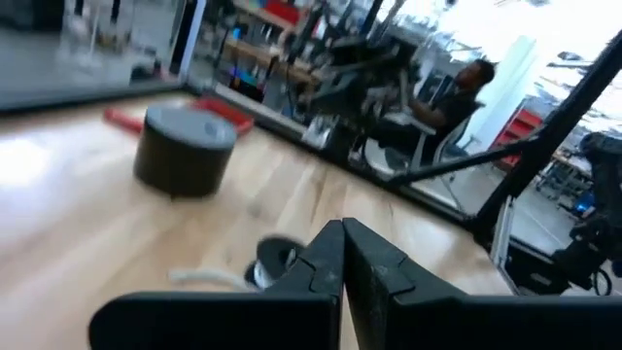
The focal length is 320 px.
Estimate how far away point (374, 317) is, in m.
0.070
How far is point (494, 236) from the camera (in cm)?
65.1
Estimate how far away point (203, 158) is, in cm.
34.9
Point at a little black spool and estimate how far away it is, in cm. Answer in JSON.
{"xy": [279, 249], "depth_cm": 30.7}
